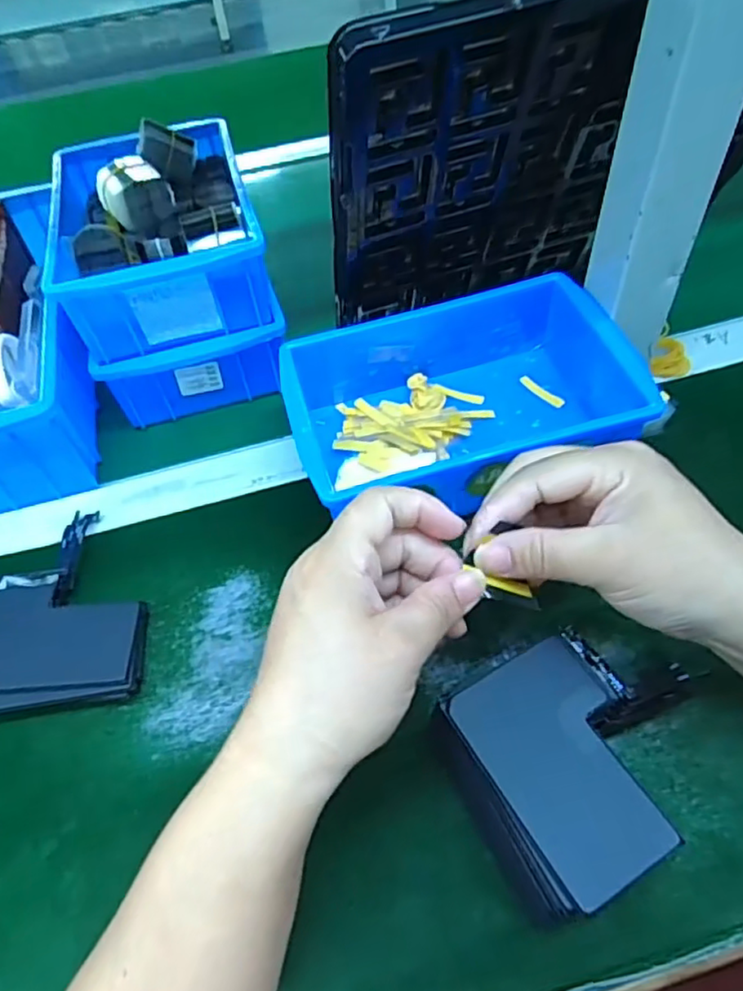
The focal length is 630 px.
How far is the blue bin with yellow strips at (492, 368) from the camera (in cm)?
40.0
